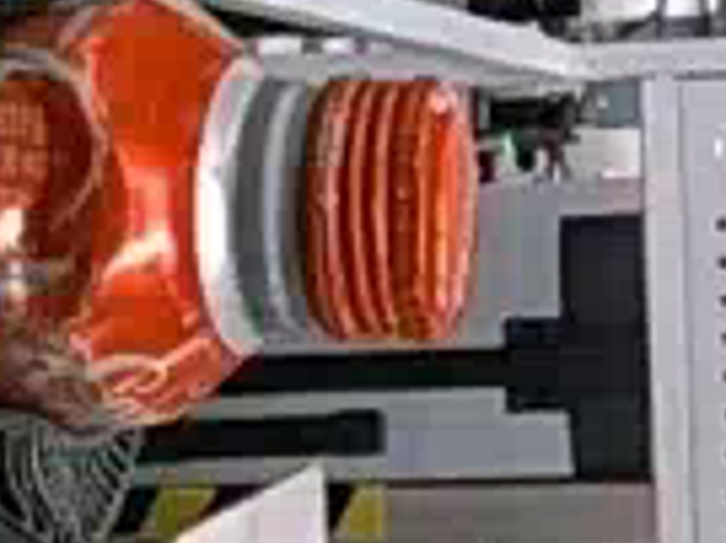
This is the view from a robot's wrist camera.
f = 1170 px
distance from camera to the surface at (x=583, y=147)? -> 8.800 m.
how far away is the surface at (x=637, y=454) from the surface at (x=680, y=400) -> 1.000 m.
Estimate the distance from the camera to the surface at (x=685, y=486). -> 0.475 m.
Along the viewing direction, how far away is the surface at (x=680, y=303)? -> 0.477 m.
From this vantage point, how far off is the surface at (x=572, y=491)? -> 2.106 m.
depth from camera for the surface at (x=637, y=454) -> 1.437 m.
